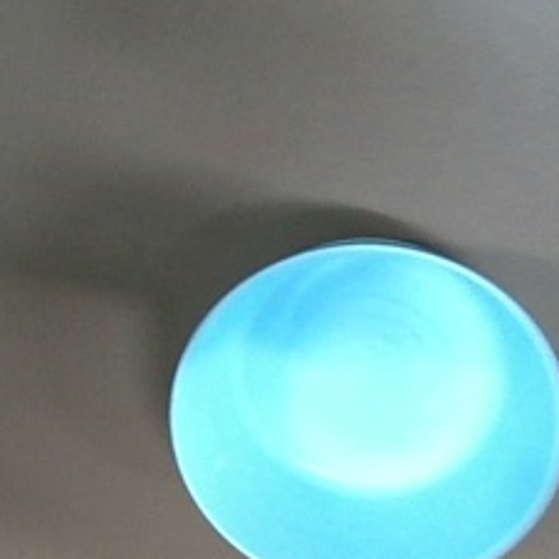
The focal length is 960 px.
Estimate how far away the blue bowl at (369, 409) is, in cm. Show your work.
True size ≈ 12.1 cm
Edges: (196, 333), (546, 508)
Size in pixels = √((546 − 196)² + (508 − 333)²) = 391 px
Distance from the camera = focal length × true size ÷ size in pixels = 960 × 12.1 ÷ 391 = 29.7 cm
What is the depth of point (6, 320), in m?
0.339
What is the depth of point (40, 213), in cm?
32.2
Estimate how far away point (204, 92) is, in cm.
30.1
